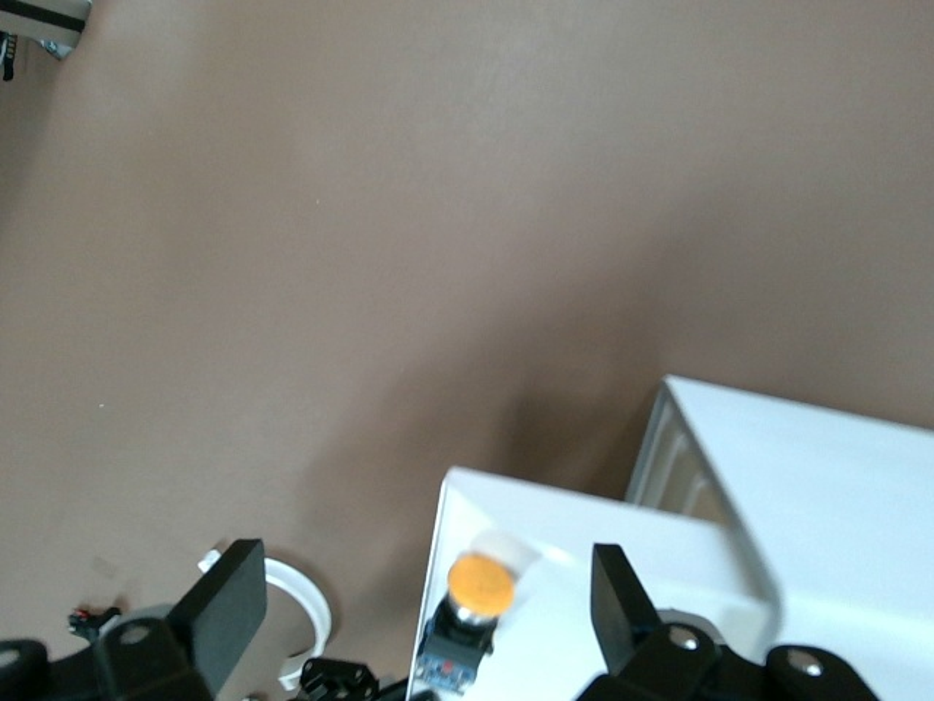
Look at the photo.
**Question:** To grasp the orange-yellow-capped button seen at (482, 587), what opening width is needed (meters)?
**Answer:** 0.037

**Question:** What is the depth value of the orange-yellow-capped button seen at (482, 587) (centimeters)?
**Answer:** 30.3

